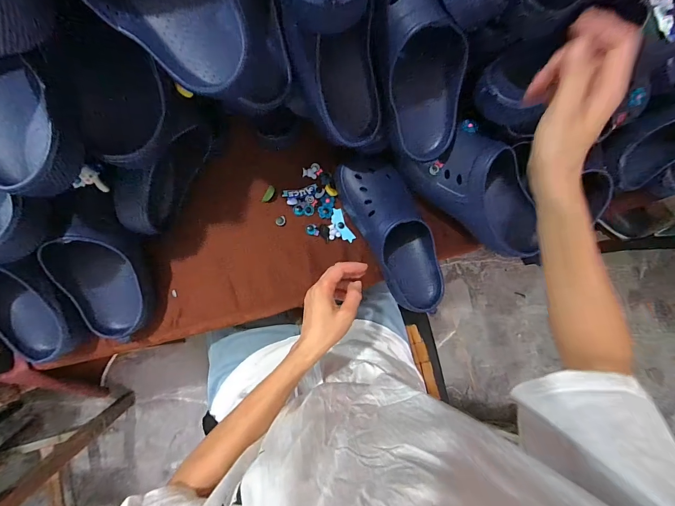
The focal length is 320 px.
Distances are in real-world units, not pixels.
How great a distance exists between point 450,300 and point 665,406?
1.000 meters

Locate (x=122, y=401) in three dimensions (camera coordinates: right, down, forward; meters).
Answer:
(-0.717, 0.496, 1.060)

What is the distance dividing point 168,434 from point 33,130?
3.508 feet

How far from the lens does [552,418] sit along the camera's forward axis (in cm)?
30.1

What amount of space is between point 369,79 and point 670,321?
1747 mm

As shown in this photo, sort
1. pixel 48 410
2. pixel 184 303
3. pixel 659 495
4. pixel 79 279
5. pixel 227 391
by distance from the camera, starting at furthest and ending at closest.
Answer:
pixel 48 410 > pixel 227 391 > pixel 184 303 > pixel 79 279 > pixel 659 495

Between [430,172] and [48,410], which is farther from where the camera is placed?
[48,410]

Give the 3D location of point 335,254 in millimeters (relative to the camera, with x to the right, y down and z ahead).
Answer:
(-4, 2, 544)

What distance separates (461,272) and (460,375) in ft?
1.288

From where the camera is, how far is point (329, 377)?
1.693 ft

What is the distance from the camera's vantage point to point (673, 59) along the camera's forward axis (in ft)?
1.632

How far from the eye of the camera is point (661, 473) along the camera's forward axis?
0.764ft

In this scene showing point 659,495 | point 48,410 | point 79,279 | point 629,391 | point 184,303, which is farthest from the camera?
point 48,410

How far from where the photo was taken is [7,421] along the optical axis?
1.017m

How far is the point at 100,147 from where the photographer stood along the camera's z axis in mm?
372

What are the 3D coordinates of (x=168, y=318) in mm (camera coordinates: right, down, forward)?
(-262, 102, 493)

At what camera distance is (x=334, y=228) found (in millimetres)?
540

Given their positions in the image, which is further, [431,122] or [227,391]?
[227,391]

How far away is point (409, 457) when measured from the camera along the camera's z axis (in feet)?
0.875

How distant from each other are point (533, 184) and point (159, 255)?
503 millimetres

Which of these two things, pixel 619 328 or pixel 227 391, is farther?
pixel 227 391

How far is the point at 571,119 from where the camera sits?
272mm

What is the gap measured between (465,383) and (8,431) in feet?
5.023
